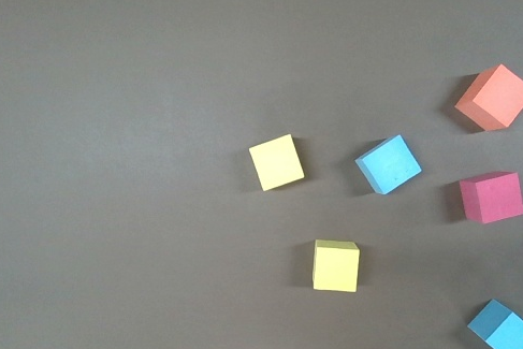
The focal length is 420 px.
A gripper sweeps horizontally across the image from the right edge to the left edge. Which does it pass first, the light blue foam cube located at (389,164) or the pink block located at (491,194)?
the pink block
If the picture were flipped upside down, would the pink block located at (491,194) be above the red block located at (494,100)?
yes
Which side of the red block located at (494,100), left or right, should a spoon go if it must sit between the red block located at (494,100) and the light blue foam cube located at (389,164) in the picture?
left
